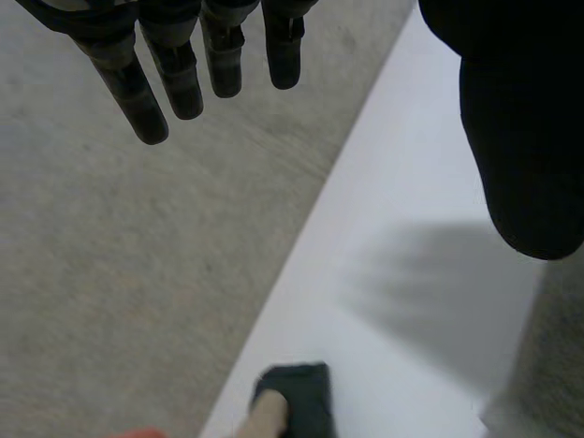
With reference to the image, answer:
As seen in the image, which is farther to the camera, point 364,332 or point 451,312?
point 364,332

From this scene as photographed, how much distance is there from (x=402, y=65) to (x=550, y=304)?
442mm

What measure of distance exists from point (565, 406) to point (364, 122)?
0.468 meters

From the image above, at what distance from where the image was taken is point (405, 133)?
0.389 meters

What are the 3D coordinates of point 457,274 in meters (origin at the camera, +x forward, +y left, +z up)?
(0.219, -0.099, -0.034)

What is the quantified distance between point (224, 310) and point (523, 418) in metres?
0.443

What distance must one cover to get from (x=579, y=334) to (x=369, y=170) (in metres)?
0.307

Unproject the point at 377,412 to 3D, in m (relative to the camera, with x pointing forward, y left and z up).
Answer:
(0.221, -0.052, -0.118)

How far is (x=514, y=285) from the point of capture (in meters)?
0.181

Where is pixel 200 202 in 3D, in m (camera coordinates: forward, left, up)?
(0.531, 0.132, 0.024)

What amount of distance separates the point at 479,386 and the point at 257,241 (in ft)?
1.351

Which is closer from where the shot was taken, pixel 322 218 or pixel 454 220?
pixel 454 220

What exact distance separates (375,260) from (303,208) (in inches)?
10.72

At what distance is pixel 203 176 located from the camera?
533 millimetres

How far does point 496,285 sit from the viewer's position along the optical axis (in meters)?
0.190

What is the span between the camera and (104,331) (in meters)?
0.496

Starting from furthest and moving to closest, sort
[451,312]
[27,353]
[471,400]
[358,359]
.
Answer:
[27,353] > [358,359] > [451,312] > [471,400]

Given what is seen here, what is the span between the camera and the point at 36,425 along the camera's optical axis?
47.4 cm

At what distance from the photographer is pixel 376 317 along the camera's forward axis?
10.66 inches

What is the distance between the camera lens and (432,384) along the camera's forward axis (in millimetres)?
195

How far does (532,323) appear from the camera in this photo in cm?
16.3

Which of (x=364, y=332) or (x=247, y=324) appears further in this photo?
(x=247, y=324)

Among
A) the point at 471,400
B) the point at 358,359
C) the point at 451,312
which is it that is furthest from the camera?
the point at 358,359
